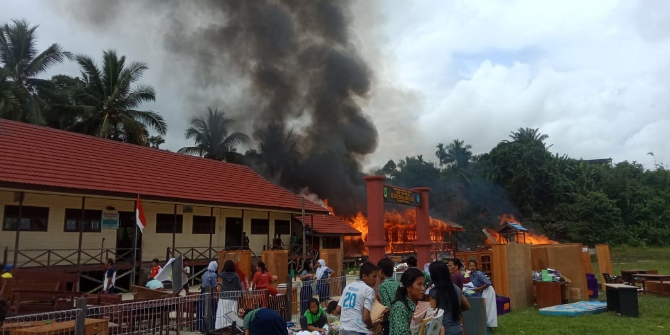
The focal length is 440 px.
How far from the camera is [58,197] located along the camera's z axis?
15773 millimetres

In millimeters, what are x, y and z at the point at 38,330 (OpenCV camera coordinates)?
(-3653, 2011, 5441)

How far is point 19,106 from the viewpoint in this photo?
26.0 metres

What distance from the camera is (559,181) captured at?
126 ft

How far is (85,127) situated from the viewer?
3027cm

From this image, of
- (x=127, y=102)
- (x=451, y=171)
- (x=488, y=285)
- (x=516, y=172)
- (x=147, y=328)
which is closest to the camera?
(x=147, y=328)

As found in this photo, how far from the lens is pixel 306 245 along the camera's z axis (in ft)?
80.5

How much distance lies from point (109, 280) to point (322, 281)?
5.18 metres

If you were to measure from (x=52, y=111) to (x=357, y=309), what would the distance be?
3084cm

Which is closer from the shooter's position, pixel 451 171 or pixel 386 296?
pixel 386 296

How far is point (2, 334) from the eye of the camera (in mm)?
5555

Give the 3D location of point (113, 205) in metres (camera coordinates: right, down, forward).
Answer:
(-8.69, 1.48, 17.36)

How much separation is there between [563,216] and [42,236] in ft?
117

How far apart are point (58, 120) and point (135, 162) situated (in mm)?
14195

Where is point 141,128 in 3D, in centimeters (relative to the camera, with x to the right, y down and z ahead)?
(-1368, -275, 3123)

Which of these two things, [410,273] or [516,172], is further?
[516,172]

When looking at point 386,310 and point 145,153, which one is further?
point 145,153

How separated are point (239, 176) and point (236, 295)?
16678mm

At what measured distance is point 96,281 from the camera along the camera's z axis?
15883 millimetres

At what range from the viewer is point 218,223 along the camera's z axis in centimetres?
2144

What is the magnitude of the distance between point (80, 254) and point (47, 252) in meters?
0.97

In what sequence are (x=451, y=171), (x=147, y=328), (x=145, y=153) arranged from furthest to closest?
(x=451, y=171) → (x=145, y=153) → (x=147, y=328)

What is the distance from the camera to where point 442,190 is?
46531 millimetres
